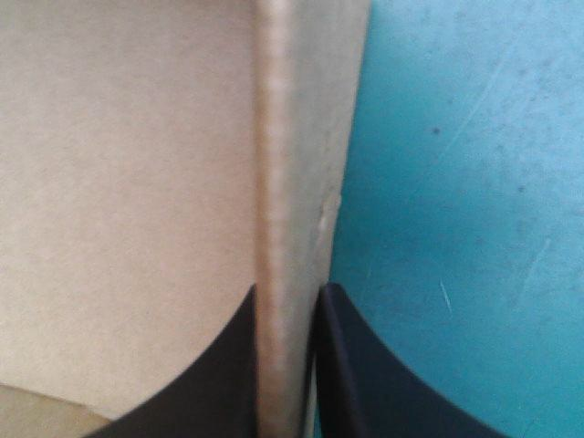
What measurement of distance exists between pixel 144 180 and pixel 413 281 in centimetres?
10.3

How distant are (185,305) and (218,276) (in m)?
0.020

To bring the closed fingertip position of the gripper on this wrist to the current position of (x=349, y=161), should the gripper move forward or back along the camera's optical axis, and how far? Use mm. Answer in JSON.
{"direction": "forward", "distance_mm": 28}

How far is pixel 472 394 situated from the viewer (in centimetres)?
16.0

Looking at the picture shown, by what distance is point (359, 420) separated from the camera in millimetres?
63

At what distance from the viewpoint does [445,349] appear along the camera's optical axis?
15.8cm

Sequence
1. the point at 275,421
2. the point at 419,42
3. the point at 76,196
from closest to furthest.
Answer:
the point at 275,421
the point at 419,42
the point at 76,196

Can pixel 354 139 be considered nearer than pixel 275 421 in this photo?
No

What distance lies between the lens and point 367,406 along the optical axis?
0.221 ft

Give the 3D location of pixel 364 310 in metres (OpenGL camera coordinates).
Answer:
(0.026, -0.040, -0.162)

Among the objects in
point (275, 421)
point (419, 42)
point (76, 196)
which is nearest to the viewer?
point (275, 421)

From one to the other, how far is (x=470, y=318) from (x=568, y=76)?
81mm

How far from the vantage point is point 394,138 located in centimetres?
14.4

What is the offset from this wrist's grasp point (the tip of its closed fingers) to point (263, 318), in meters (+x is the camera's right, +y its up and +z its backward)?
(-0.007, 0.006, 0.025)

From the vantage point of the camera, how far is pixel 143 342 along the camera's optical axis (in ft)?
0.610

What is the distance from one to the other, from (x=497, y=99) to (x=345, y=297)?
7.6 cm

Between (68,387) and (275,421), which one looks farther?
(68,387)

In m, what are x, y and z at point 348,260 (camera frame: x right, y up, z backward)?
(0.020, -0.022, -0.159)

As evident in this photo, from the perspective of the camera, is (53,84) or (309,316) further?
(53,84)

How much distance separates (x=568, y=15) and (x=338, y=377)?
11.5 cm

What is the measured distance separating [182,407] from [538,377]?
134mm

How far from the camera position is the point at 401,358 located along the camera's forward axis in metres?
0.163

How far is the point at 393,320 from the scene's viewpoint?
16.0cm

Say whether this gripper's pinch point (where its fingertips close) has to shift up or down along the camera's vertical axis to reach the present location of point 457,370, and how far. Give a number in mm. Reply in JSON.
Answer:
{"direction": "down", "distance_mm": 28}

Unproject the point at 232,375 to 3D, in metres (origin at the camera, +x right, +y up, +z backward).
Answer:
(-0.010, -0.030, -0.076)

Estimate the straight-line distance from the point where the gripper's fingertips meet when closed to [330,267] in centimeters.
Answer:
4.1

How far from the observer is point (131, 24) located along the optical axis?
15.2 cm
